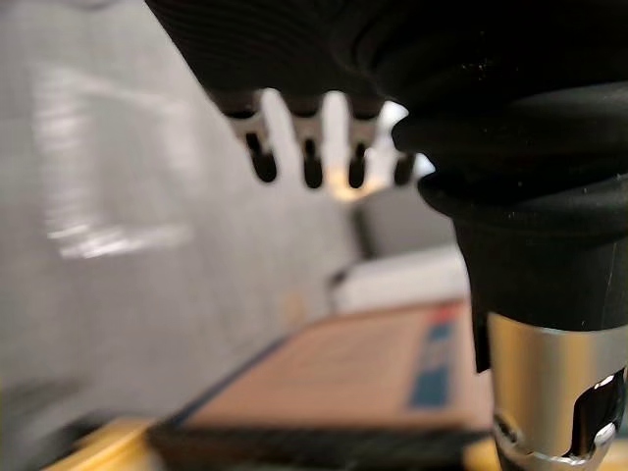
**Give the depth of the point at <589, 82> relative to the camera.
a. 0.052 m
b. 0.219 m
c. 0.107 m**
a

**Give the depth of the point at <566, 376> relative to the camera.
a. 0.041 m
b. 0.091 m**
b

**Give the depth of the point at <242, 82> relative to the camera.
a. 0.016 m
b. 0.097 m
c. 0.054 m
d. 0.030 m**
b

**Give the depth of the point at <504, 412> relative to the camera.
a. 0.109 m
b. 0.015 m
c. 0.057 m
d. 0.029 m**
a

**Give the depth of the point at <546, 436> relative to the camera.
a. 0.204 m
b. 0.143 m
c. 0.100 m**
c

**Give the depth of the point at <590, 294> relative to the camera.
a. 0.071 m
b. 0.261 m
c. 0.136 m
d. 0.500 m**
a

